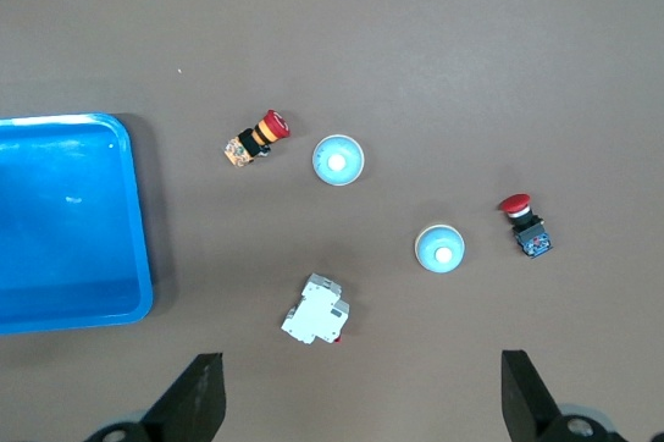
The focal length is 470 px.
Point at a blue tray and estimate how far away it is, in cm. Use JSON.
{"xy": [75, 265], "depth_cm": 60.5}
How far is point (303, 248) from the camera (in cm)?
61.5
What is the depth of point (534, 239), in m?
0.595
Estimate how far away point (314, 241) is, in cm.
61.4
